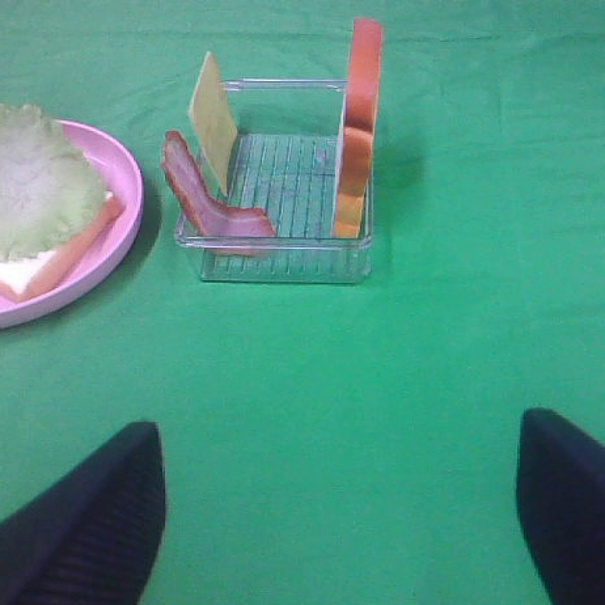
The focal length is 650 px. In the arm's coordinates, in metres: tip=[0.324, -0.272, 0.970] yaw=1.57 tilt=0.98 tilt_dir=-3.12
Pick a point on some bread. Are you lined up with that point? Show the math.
Bread: at (20, 280)
Going straight down, the gripper lands: below the picture
Gap right in the picture ≈ -0.211 m
Gap up in the picture ≈ 0.220 m
Picture right, in the arm's axes = (cos(yaw), sin(yaw)) = (cos(1.57), sin(1.57)) = (0.001, 1.000)
Picture up, in the arm's axes = (-sin(yaw), cos(yaw)) = (-1.000, 0.001)
Move = gap right · picture right + gap up · picture up = -0.211 · (0.001, 1.000) + 0.220 · (-1.000, 0.001) = (-0.220, -0.211) m
Target = tip + move = (0.324, -0.272) + (-0.220, -0.211) = (0.104, -0.483) m
Distance to move = √((-0.220)² + (-0.211)²) = 0.305 m
Lined up (within 0.02 m)? 0.305 ≥ 0.02, so no
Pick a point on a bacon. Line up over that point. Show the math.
Bacon: at (215, 219)
Going straight down, the gripper lands: below the picture
Gap right in the picture ≈ -0.088 m
Gap up in the picture ≈ 0.285 m
Picture right, in the arm's axes = (cos(yaw), sin(yaw)) = (cos(1.57), sin(1.57)) = (0.001, 1.000)
Picture up, in the arm's axes = (-sin(yaw), cos(yaw)) = (-1.000, 0.001)
Move = gap right · picture right + gap up · picture up = -0.088 · (0.001, 1.000) + 0.285 · (-1.000, 0.001) = (-0.285, -0.088) m
Target = tip + move = (0.324, -0.272) + (-0.285, -0.088) = (0.039, -0.360) m
Distance to move = √((-0.285)² + (-0.088)²) = 0.298 m
Already lined up (within 0.02 m)? 0.298 ≥ 0.02, so no
